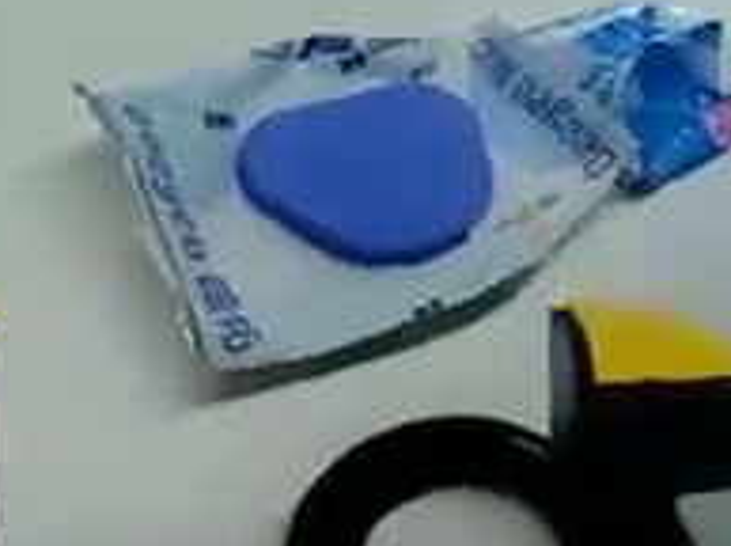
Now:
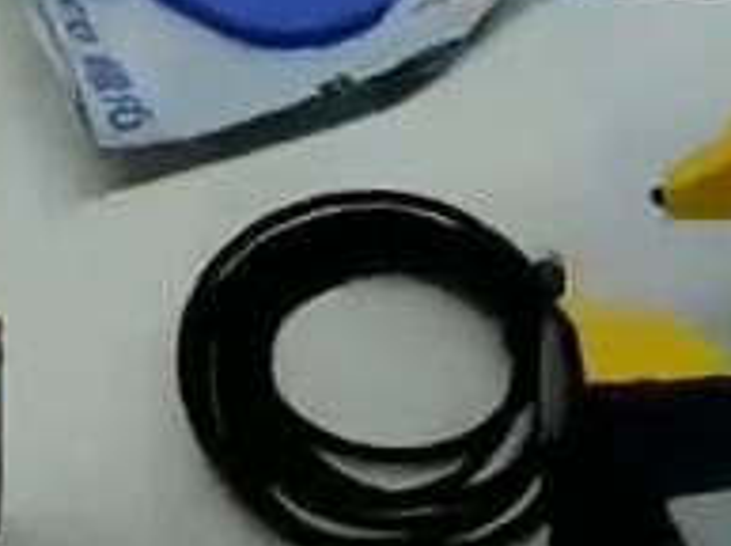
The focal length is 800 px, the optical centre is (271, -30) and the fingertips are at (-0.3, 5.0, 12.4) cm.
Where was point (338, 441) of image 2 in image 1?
out of view
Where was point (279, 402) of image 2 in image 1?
out of view
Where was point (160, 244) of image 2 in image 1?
[263, 463]
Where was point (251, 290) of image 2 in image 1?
[345, 499]
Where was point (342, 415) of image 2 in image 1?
out of view
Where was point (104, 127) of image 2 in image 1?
[217, 350]
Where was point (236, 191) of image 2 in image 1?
[334, 414]
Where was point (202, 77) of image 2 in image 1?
[305, 297]
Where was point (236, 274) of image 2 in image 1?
[333, 487]
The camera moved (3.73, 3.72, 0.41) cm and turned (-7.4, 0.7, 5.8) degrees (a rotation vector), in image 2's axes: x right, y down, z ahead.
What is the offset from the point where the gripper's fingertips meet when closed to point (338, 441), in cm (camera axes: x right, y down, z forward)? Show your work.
Match in image 1: out of view, so can't triangulate
Depth ≈ 17.9 cm
Right of the camera ≈ 1.7 cm
Down from the camera ≈ 12.1 cm
From the fingertips = (right, down, depth) − fingertips = (1.7, 12.1, 17.9) − (-0.3, 5.0, 12.4) = (2.0, 7.1, 5.5) cm
Between the fingers? no
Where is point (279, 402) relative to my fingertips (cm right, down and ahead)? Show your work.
Match in image 1: out of view, so can't triangulate
Depth ≈ 18.3 cm
Right of the camera ≈ 0.2 cm
Down from the camera ≈ 11.0 cm
From the fingertips = (right, down, depth) − fingertips = (0.2, 11.0, 18.3) − (-0.3, 5.0, 12.4) = (0.5, 6.0, 5.9) cm
Between the fingers? no
